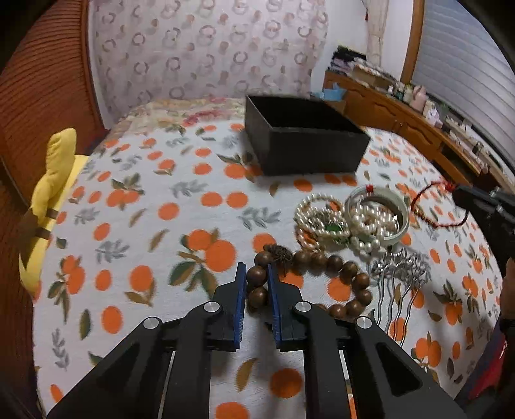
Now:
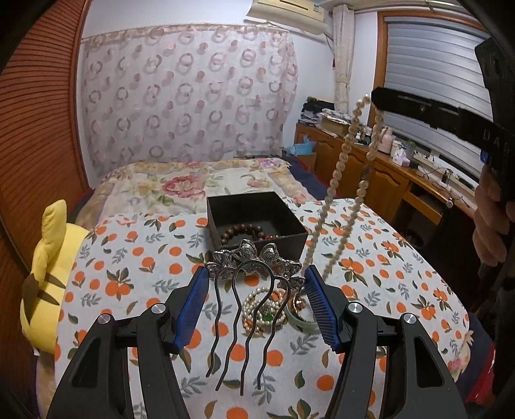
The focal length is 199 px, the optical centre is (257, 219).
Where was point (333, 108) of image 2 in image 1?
[365, 59]
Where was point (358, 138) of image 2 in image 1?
[390, 91]
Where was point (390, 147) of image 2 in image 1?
[423, 106]
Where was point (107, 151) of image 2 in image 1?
[123, 96]
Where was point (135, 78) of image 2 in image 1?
[153, 23]
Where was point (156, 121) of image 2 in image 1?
[177, 63]
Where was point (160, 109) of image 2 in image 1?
[181, 51]
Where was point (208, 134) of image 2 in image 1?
[232, 76]
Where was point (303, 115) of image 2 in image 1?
[333, 63]
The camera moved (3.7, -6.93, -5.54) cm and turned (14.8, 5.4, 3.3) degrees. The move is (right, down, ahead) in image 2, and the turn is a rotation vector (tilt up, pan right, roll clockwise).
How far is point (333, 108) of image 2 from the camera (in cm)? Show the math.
Same point in image 1: (365, 59)
Lens distortion: too large to triangulate
Depth ≈ 189.3 cm
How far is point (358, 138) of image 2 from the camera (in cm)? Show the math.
Same point in image 1: (390, 91)
Lens distortion: too large to triangulate
Depth ≈ 161.8 cm
